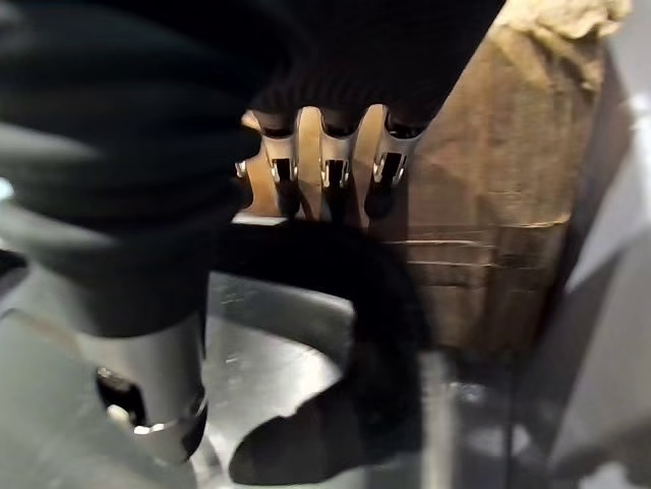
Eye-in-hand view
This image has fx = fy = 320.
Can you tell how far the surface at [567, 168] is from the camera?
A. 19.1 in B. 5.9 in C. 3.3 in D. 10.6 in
D. 10.6 in
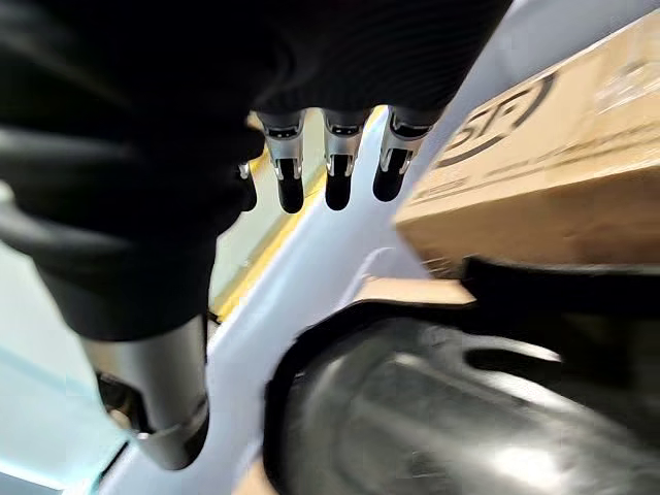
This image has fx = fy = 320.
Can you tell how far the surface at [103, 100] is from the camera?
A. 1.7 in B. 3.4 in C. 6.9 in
A. 1.7 in
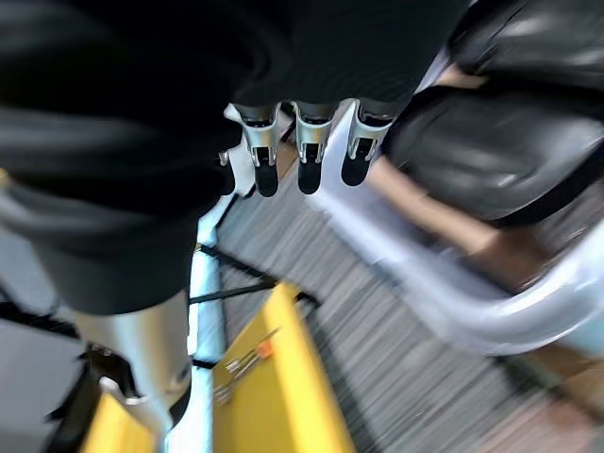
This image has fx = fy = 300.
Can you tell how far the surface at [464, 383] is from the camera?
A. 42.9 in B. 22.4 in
B. 22.4 in
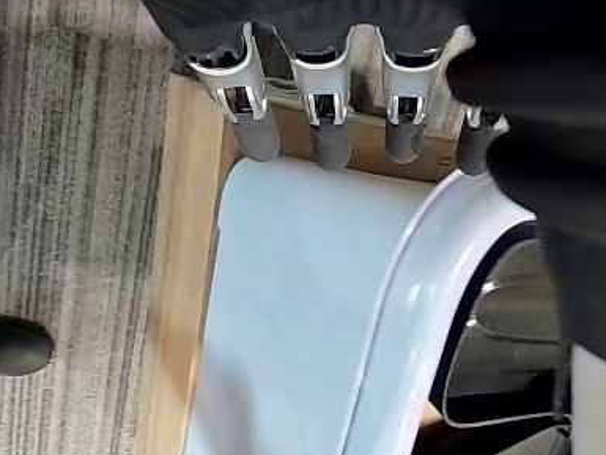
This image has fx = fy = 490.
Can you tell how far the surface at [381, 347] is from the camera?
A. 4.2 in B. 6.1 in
B. 6.1 in
